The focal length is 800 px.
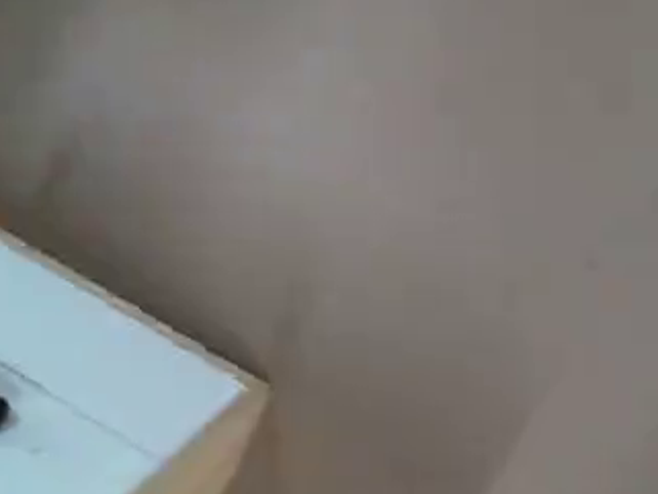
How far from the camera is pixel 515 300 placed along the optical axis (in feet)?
1.34

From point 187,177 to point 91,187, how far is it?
65mm

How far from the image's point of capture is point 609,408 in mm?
405

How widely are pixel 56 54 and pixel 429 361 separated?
0.28 meters

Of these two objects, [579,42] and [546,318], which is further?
[546,318]

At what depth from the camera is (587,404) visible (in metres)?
0.41

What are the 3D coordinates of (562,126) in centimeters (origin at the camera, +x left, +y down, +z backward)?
(-11.4, -5.9, -38.8)

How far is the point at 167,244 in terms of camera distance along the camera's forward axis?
467 millimetres

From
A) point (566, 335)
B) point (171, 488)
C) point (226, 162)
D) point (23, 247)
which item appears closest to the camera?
point (171, 488)

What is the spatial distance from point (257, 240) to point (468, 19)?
6.43 inches

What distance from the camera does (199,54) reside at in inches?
17.29

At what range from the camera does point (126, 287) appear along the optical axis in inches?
18.94

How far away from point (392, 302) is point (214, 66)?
0.528ft

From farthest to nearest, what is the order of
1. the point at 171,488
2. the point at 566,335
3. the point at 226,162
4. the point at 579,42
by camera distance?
the point at 226,162, the point at 566,335, the point at 579,42, the point at 171,488

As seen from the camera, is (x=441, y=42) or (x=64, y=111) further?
(x=64, y=111)

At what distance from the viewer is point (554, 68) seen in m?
0.38

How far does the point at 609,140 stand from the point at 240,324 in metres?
0.23

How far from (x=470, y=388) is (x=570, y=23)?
192 millimetres

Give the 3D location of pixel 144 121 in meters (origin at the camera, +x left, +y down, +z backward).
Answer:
(0.105, -0.071, -0.457)

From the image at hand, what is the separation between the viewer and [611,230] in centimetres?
38.9

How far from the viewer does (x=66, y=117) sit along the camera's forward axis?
473 mm

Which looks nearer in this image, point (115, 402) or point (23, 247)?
point (115, 402)

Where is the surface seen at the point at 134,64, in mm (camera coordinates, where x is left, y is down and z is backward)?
(110, -102, -452)
